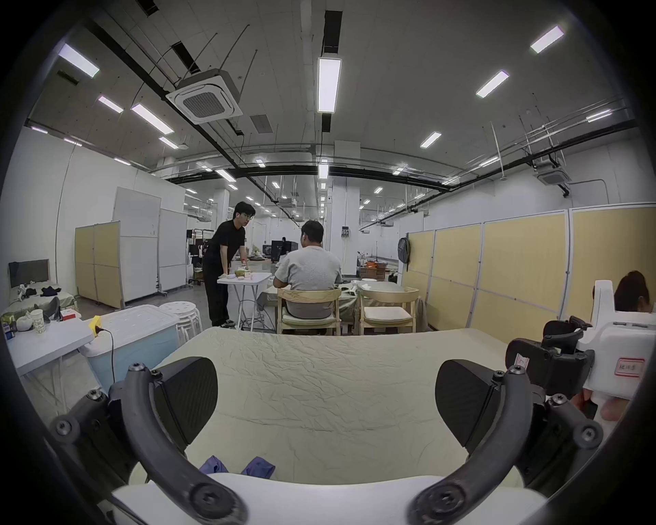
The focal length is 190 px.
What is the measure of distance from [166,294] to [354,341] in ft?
12.736

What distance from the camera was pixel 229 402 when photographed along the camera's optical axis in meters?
0.533

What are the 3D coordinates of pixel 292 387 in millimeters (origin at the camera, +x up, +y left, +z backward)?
(-502, 142, -682)

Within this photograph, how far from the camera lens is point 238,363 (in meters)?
0.789

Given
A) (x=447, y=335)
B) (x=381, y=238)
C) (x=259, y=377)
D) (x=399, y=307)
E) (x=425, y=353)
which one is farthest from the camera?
(x=381, y=238)

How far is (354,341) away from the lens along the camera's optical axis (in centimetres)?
112.1

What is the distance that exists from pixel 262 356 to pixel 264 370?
12.4 cm

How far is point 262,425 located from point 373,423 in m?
0.365

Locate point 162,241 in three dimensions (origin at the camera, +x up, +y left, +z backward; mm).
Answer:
(430, 3181, -2836)

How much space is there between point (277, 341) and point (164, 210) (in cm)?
366.9

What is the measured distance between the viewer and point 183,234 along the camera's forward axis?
344.4 cm

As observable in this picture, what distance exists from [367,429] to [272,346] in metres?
0.700

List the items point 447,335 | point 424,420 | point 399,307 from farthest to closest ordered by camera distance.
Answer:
point 399,307 → point 447,335 → point 424,420

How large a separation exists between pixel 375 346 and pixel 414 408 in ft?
1.750

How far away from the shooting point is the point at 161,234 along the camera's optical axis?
279.3 cm

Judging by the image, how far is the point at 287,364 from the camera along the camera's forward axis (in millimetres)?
841

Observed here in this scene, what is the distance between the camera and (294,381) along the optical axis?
71.6 centimetres

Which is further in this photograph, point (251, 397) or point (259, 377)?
point (259, 377)

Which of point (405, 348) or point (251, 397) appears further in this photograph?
point (405, 348)

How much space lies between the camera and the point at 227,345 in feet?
3.072

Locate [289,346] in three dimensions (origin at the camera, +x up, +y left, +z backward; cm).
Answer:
(-47.1, 21.7, -103.4)

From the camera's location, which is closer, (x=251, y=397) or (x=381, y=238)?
(x=251, y=397)

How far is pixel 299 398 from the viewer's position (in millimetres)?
617
